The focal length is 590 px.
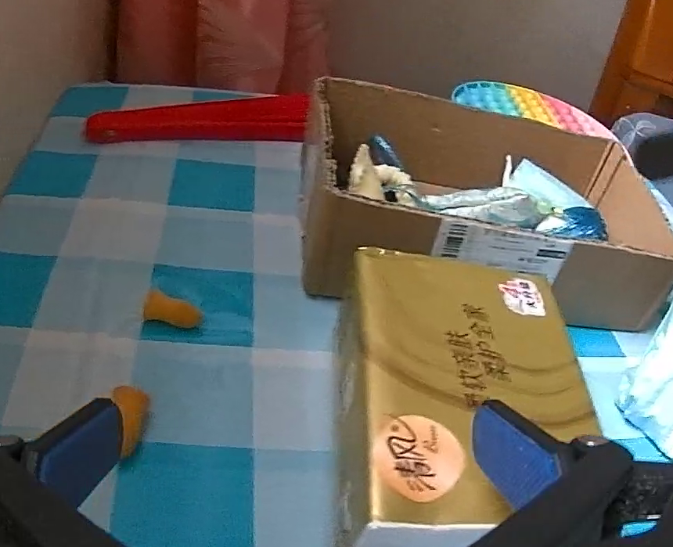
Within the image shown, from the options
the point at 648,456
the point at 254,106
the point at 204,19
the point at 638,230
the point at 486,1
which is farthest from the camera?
the point at 486,1

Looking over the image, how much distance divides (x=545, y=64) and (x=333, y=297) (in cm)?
109.0

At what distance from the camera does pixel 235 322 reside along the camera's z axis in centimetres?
28.7

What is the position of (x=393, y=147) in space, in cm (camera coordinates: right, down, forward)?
(3.9, -8.6, 39.1)

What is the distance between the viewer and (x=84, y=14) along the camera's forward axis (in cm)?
45.8

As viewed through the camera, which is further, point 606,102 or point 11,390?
point 606,102

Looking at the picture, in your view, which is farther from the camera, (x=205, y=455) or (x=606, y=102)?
(x=606, y=102)

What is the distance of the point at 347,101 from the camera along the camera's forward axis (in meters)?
0.370

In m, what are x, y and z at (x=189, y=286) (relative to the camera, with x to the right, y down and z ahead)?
(-0.077, 0.007, 0.300)

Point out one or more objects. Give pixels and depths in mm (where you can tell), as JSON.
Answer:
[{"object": "glossy gold rectangular box", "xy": [462, 376], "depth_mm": 203}, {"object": "blue-and-white checked tablecloth", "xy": [55, 242], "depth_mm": 304}, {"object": "small orange foam earplug", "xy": [131, 418]}, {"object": "open brown cardboard box", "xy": [469, 203]}]

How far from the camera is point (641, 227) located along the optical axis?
13.72 inches

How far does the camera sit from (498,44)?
1.139 metres

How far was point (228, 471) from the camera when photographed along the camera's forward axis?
224 mm

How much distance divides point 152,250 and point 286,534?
6.97 inches

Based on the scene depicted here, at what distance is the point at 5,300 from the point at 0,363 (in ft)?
0.140

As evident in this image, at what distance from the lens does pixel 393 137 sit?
15.25 inches

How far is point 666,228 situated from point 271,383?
0.840ft

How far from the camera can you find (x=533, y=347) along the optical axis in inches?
8.77
